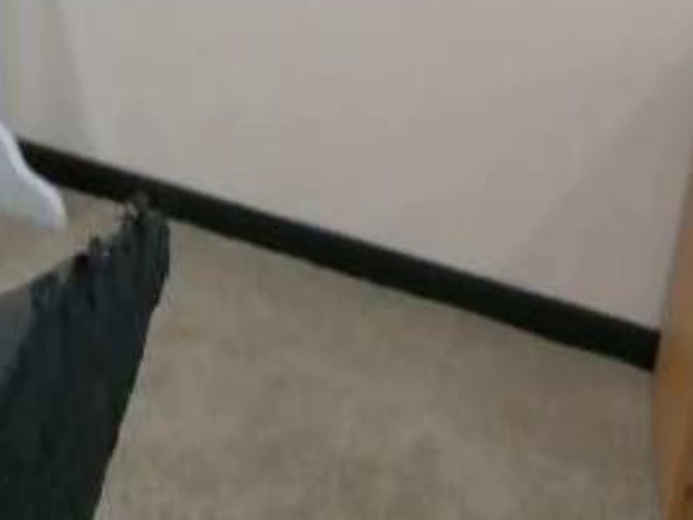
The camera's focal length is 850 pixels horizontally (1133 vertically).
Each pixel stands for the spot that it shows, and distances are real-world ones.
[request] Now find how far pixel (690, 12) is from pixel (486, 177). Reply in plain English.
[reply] The distance separating pixel (486, 177) and pixel (690, 12) is roughly 13 inches.
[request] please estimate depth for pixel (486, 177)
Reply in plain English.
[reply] The camera is separated from pixel (486, 177) by 49 inches.
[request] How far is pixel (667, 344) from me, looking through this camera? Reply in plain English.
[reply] Along the camera's viewing axis, pixel (667, 344) is 44 inches out.
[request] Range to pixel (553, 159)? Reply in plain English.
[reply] Looking through the camera, pixel (553, 159) is about 48 inches away.
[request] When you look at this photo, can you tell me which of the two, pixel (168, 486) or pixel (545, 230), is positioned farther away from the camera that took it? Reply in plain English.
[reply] Depth comparison of pixel (168, 486) and pixel (545, 230): the farther is pixel (545, 230).
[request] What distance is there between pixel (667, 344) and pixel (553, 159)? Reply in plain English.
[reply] Measured in 3D, the distance from pixel (667, 344) to pixel (553, 159) is 10 inches.
